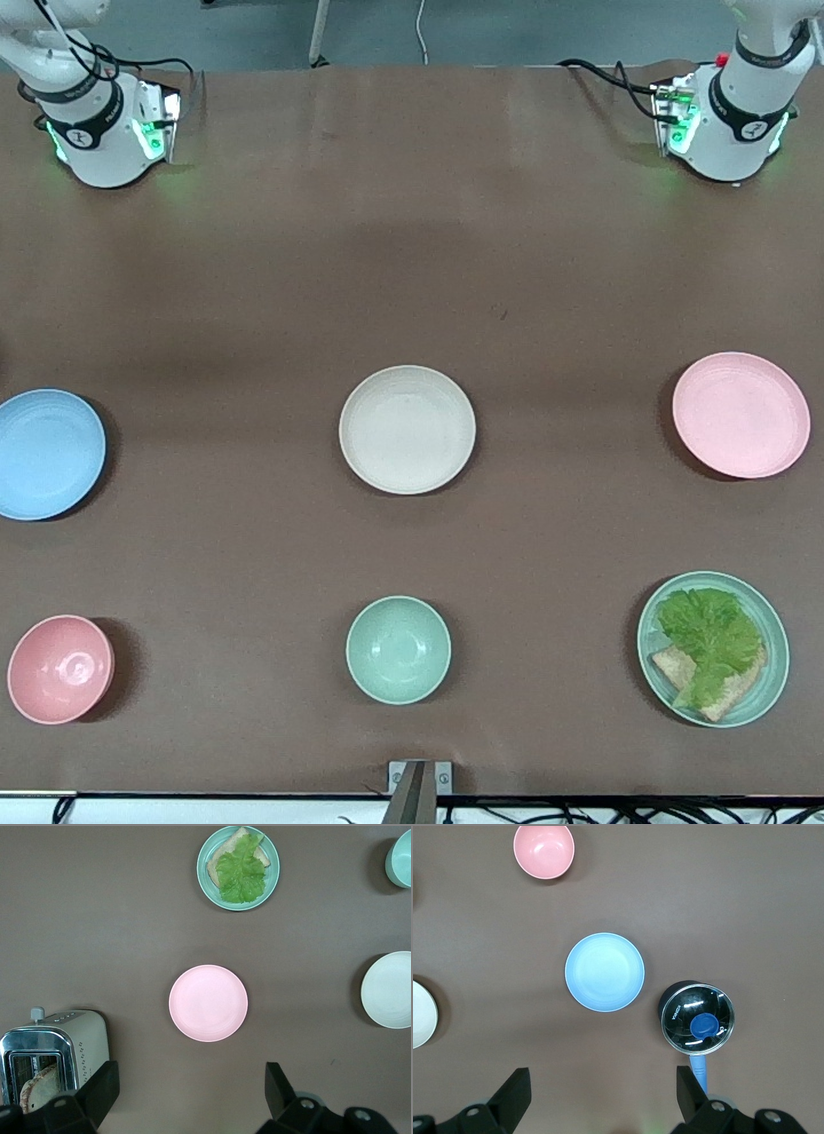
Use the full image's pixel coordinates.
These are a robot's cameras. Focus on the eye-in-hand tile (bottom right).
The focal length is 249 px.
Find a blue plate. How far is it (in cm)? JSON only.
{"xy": [603, 971], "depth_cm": 64.2}
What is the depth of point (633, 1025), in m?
0.664
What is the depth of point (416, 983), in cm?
61.4
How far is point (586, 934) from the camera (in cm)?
63.5
